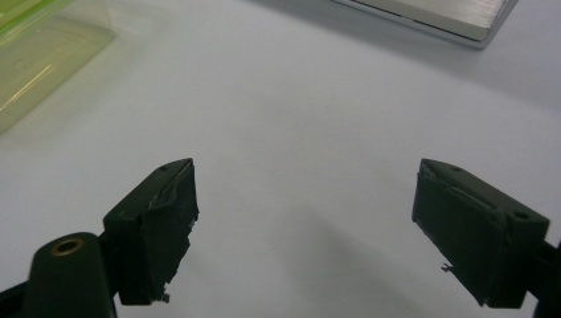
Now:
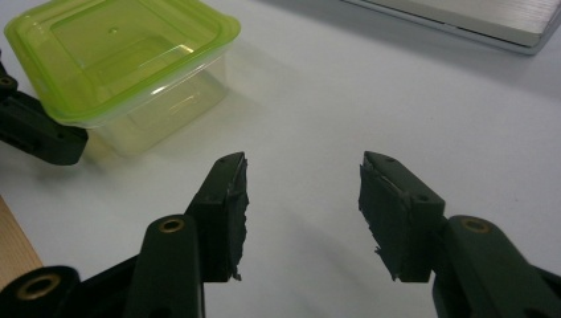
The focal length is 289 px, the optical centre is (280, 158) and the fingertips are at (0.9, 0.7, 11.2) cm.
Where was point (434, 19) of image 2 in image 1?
[391, 11]
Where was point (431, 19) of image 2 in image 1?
[388, 11]
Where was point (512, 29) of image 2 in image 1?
[464, 24]
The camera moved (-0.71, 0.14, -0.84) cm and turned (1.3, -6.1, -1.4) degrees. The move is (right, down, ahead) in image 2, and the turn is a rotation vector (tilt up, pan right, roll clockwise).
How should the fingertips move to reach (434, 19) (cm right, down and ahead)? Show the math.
In image 1: (391, 11)
Lens distortion: small
Without the rotation = (391, 11) rotated by (-1.3, 6.1, 1.4) degrees = (430, 15)
Shift in x = 430 - 434 = -4 px, too small to triangulate
Depth: about 22.8 cm
Right of the camera: about 12.3 cm
Down from the camera: about -11.1 cm
From the fingertips = (right, down, depth) - fingertips = (12.3, -11.1, 22.8) - (0.9, 0.7, 11.2) = (11.4, -11.8, 11.6) cm
Between the fingers? no
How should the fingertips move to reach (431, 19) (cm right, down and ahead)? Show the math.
In image 1: (388, 11)
Lens distortion: small
Without the rotation = (388, 11) rotated by (-1.3, 6.1, 1.4) degrees = (427, 16)
Shift in x = 427 - 431 = -4 px, too small to triangulate
Depth: about 22.9 cm
Right of the camera: about 12.2 cm
Down from the camera: about -11.2 cm
From the fingertips = (right, down, depth) - fingertips = (12.2, -11.2, 22.9) - (0.9, 0.7, 11.2) = (11.3, -11.9, 11.7) cm
Between the fingers? no
